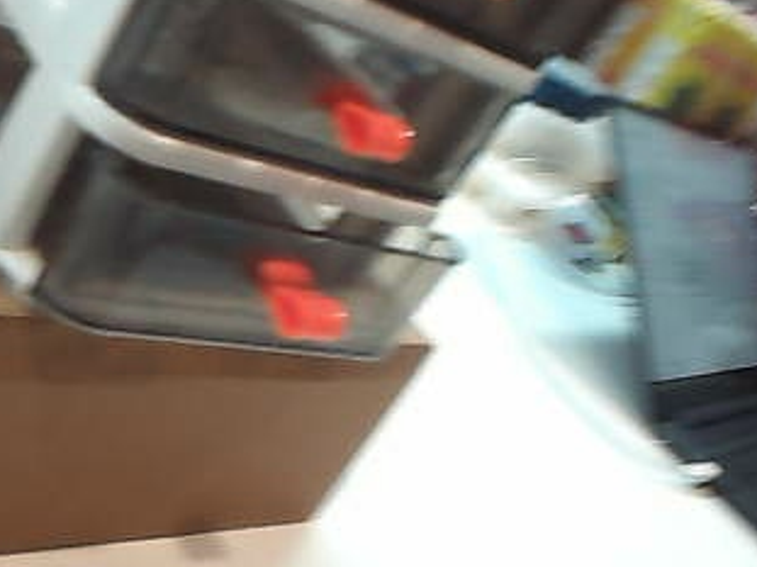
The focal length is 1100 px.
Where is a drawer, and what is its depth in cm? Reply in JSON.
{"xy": [152, 251], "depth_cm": 28.4}
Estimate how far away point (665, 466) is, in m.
0.67
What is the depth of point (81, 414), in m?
0.31
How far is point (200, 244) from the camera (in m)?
0.29
